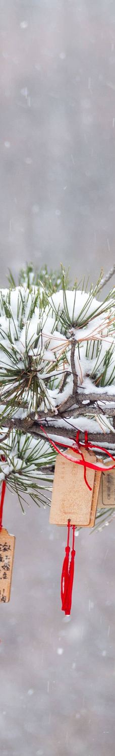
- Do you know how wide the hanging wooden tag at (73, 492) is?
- 5 centimetres
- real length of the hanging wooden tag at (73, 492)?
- 9 centimetres
